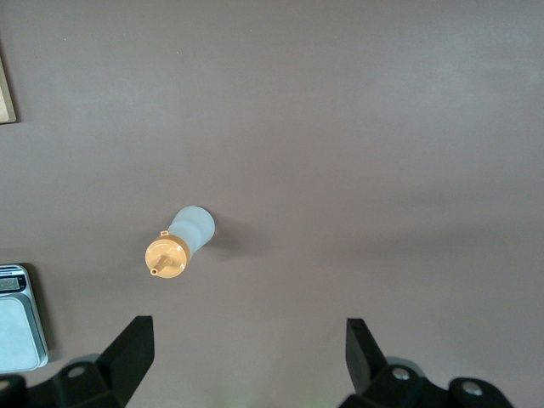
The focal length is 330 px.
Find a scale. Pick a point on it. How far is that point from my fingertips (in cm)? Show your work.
Where the fingertips would meet: pixel (252, 325), depth ≈ 16.4 cm
Scale: pixel (23, 348), depth ≈ 58.6 cm
Ahead = object depth − fingertip depth = 58.6 − 16.4 = 42.2 cm
Right of the fingertips ≈ -44.0 cm
Down from the fingertips ≈ 19.7 cm
Total distance = √(ahead² + right² + down²) = √(42.2² + (-44.0)² + 19.7²) = 64.1 cm
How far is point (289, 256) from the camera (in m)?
0.578
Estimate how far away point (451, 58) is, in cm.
50.4
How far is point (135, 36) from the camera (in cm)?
50.4
